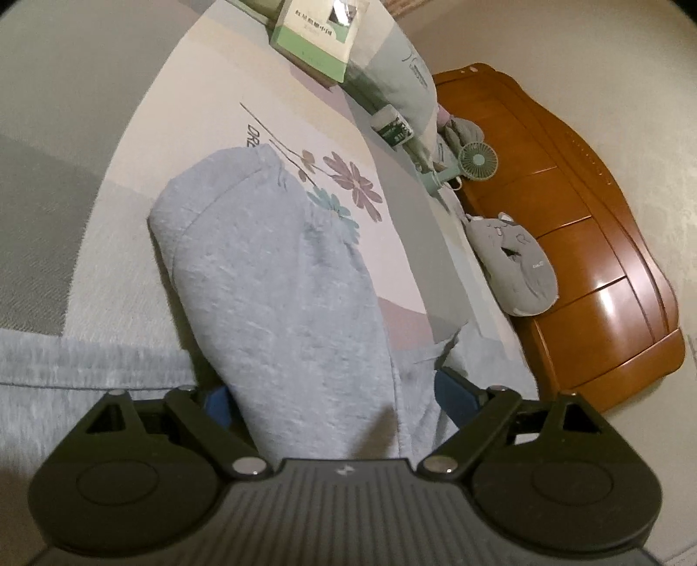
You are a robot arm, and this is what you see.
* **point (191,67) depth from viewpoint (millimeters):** 219
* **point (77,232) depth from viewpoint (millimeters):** 102
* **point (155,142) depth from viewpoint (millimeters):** 158
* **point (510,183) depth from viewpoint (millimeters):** 1090
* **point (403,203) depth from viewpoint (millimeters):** 522
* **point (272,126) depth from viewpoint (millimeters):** 290
